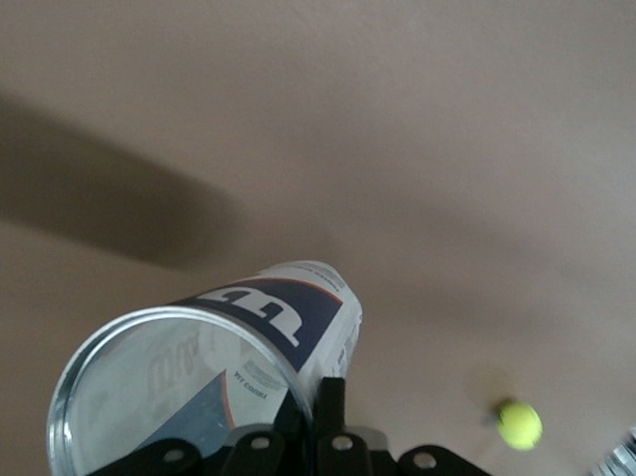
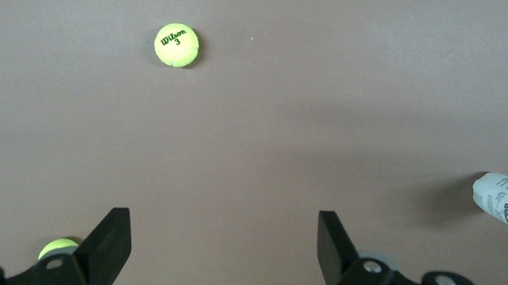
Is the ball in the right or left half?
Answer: Left
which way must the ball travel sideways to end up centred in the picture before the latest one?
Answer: Left
